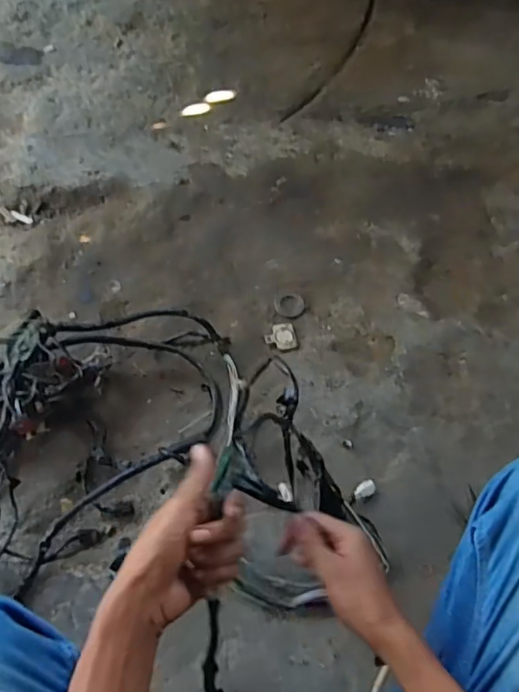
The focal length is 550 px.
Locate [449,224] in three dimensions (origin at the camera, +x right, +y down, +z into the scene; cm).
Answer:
(38.9, -24.8, 110.7)

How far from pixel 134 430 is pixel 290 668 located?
40.8 cm

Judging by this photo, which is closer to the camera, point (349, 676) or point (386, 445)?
point (349, 676)

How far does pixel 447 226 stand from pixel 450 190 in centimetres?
10.6

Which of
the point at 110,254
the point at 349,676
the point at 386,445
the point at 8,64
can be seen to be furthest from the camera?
the point at 8,64

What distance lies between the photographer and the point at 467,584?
20.19 inches

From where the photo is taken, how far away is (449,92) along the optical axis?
1.293 m

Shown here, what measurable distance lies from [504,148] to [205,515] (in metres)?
1.124

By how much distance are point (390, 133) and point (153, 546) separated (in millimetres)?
1080

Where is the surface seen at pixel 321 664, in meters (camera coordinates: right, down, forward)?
(0.083, 0.417, 0.729)

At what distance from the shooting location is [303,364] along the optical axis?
0.946m

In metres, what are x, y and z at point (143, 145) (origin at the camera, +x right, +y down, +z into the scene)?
(-0.243, -0.425, 1.177)

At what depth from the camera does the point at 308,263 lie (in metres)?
1.053

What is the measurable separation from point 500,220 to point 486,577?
828 millimetres

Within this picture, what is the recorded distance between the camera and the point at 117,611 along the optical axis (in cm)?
42.6

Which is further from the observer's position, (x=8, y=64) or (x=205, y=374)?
(x=8, y=64)

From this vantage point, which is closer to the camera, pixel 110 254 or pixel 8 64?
pixel 110 254

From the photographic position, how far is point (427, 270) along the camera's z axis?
105.4cm

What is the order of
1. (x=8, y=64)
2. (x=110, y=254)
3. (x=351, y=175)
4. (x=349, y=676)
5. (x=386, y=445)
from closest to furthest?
(x=349, y=676) < (x=386, y=445) < (x=110, y=254) < (x=351, y=175) < (x=8, y=64)

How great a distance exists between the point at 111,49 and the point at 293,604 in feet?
4.202

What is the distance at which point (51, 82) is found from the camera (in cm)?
128.2

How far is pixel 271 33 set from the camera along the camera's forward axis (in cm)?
136.0

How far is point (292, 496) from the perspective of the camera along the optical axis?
0.809m
